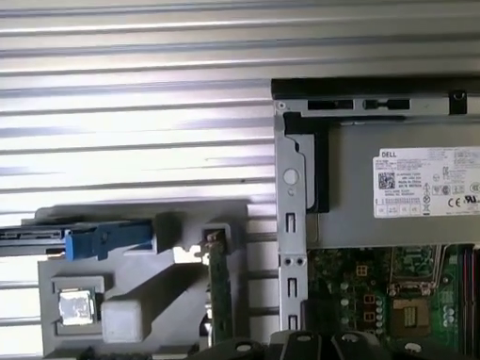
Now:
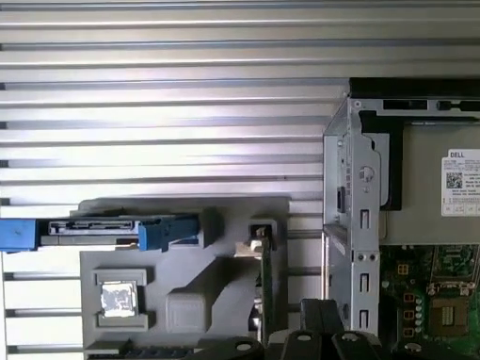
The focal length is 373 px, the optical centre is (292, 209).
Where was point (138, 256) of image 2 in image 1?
[96, 263]
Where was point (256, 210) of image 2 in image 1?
[215, 214]
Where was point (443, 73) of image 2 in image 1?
[400, 70]
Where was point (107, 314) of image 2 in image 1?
[66, 322]
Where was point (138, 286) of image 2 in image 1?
[96, 293]
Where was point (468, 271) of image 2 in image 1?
[428, 271]
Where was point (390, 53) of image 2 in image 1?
[345, 52]
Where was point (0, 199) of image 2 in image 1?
out of view
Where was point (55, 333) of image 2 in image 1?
[15, 342]
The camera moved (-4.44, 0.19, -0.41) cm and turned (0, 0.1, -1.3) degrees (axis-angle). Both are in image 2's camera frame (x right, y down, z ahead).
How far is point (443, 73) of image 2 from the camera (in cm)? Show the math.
Same point in image 1: (400, 70)
Lens distortion: small
Without the rotation = (400, 70) rotated by (0, -0.1, 1.3) degrees = (402, 73)
Disparity in x = 402 - 443 = -41 px
Pixels from centre = 402 - 292 = 110 px
Depth = (focal length * move right - pixels from centre * move ahead) / disparity = (373 * (-4.44) - 110 * (-0.41)) / (-41) = (-1656.12 - (-45.1)) / (-41) = -1611.02 / (-41) = 39.3 cm
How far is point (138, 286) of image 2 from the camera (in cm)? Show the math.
Same point in image 1: (96, 293)
Lens distortion: small
Without the rotation = (96, 293) rotated by (0, -0.1, 1.3) degrees = (93, 289)
Disparity in x = 93 - 138 = -45 px
Pixels from centre = 93 - 292 = -199 px
Depth = (focal length * move right - pixels from centre * move ahead) / disparity = (373 * (-4.44) - (-199) * (-0.41)) / (-45) = (-1656.12 - 81.59) / (-45) = -1737.71 / (-45) = 38.6 cm
